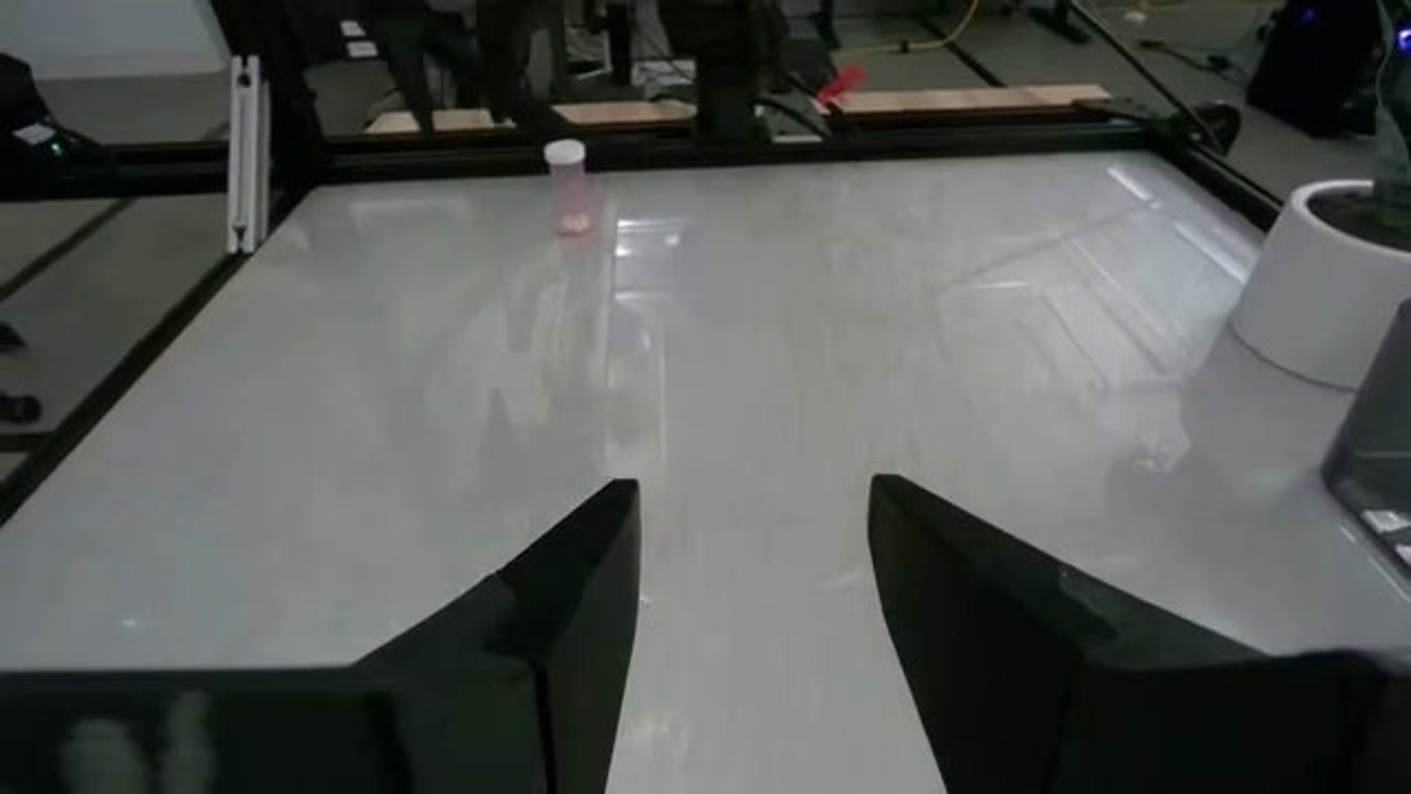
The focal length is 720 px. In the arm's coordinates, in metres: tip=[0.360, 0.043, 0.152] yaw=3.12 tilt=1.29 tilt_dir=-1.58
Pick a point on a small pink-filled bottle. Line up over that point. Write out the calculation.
Small pink-filled bottle: at (565, 153)
Spot straight below the gripper: below the image
Error right in the image ≈ -0.106 m
Error up in the image ≈ 0.416 m
Image right, in the arm's axes = (cos(yaw), sin(yaw)) = (cos(3.12), sin(3.12)) = (-1.000, 0.022)
Image up, in the arm's axes = (-sin(yaw), cos(yaw)) = (-0.022, -1.000)
Move = error right × image right + error up × image up = -0.106 × (-1.000, 0.022) + 0.416 × (-0.022, -1.000) = (0.097, -0.418) m
New position = tip + move = (0.360, 0.043) + (0.097, -0.418) = (0.457, -0.375) m
Distance to move = √(0.097² + (-0.418)²) = 0.429 m
Lined up before the move (within 0.02 m)? 0.429 ≥ 0.02, so no
